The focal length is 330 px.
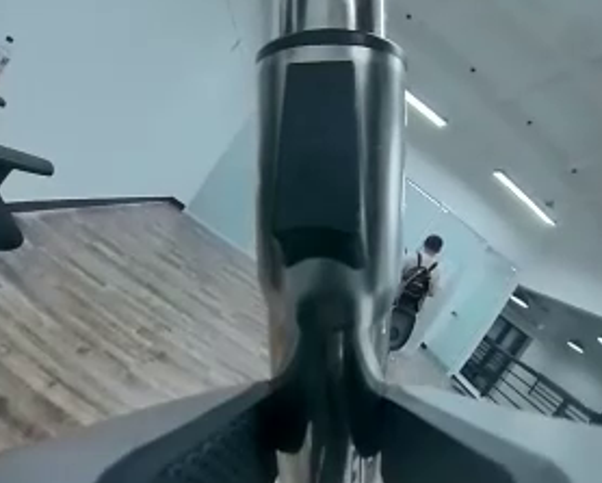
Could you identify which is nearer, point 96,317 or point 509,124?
point 96,317

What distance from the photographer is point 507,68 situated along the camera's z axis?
305.1cm

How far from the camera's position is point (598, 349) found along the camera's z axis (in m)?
4.628

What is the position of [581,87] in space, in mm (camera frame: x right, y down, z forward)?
(2864, -1577, 2478)

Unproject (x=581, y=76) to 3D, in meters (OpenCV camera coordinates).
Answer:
(2.773, -1.636, 2.371)

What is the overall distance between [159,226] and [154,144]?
0.894 metres

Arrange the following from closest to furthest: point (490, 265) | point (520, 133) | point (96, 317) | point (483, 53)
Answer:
point (96, 317) < point (483, 53) < point (520, 133) < point (490, 265)

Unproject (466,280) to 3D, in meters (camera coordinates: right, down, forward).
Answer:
(2.838, 0.693, 5.202)

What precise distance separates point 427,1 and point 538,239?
4.534m

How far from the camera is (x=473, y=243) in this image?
5.150 meters

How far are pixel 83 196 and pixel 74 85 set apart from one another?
41.73 inches

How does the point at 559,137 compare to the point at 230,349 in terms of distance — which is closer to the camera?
the point at 230,349

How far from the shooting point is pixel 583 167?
3482 millimetres

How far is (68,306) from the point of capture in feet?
4.738

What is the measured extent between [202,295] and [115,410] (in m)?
1.481

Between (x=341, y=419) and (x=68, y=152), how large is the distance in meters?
2.496

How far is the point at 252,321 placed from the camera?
9.044 feet

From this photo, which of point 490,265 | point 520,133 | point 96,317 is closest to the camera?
point 96,317

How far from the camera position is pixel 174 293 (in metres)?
2.315

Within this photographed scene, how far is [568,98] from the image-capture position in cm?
274.2

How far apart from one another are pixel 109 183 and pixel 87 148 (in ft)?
1.992

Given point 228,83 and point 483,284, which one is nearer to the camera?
point 228,83

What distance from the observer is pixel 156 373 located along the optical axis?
1473 millimetres
